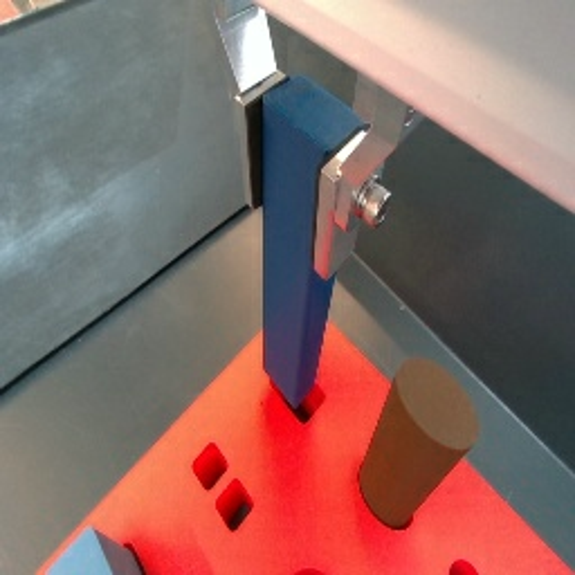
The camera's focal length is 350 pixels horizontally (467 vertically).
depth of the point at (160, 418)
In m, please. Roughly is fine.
~0.29 metres.
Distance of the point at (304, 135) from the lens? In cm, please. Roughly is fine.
~12 centimetres.
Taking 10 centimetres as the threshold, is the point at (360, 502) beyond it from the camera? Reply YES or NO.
YES.
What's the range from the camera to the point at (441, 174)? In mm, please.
~284 millimetres.
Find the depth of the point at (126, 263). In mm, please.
~348 millimetres.
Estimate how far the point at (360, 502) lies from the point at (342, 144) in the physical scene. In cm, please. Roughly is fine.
~17 centimetres.
